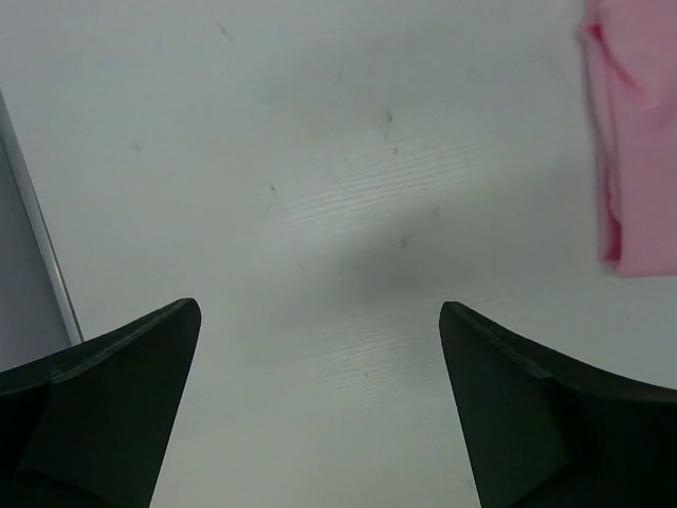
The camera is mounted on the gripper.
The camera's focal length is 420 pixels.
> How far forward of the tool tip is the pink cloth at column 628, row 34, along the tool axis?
0.181 m
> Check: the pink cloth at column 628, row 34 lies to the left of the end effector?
No
